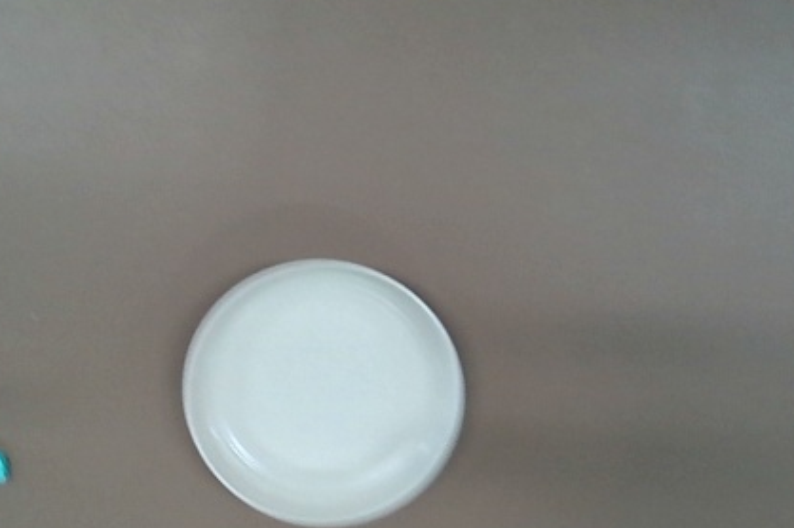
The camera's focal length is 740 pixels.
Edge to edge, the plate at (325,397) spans 20 centimeters.
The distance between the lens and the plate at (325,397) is 55 centimeters.
